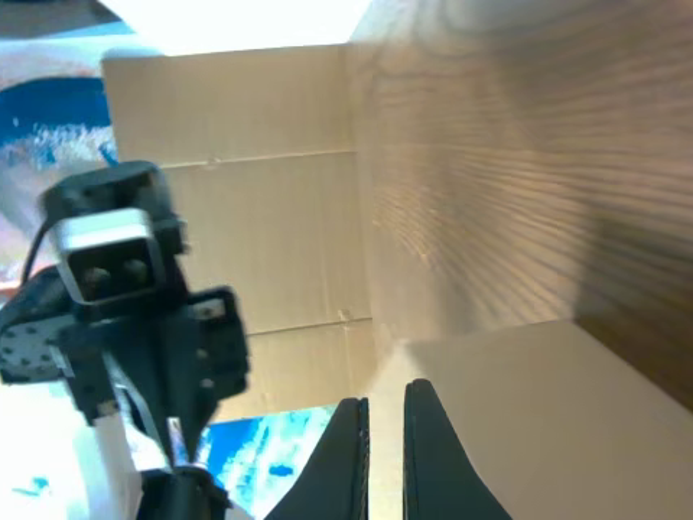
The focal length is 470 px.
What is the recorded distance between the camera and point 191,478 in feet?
1.557

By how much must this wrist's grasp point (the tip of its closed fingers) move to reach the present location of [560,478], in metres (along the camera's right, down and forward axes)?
(0.065, 0.036, 0.052)

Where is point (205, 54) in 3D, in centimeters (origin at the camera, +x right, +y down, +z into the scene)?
(-27.3, -40.0, 91.8)

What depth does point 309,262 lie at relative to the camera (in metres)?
1.002

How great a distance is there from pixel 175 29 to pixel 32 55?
34.0cm

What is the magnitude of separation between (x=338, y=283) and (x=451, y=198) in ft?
1.992

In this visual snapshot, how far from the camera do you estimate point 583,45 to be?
0.216 meters

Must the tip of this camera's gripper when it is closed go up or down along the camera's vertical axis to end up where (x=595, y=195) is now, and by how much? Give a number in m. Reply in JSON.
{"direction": "up", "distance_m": 0.066}

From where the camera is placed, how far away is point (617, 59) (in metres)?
0.196

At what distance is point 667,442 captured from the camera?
0.536 ft

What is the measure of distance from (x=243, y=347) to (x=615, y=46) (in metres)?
0.259

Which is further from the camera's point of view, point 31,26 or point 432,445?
point 31,26

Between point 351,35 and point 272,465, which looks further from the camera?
point 272,465

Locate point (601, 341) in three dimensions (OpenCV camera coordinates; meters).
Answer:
(0.131, 0.042, 0.234)

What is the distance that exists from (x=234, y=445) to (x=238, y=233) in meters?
0.504

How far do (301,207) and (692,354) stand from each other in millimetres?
854

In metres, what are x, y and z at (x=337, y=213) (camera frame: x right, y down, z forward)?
(-0.019, -0.099, 0.996)

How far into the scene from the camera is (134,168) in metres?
0.315

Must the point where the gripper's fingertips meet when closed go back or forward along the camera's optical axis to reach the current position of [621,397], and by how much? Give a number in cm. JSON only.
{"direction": "forward", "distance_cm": 9.4}

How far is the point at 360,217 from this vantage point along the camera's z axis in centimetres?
100.0

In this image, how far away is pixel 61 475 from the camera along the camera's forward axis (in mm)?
397

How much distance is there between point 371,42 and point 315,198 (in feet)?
1.266

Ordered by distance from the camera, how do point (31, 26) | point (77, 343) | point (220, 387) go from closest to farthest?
point (77, 343)
point (220, 387)
point (31, 26)

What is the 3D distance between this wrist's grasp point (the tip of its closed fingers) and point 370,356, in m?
0.973

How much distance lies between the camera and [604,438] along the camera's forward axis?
0.165 meters

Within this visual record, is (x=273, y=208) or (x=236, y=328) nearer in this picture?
(x=236, y=328)

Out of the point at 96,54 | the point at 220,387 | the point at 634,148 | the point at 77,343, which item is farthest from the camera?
the point at 96,54
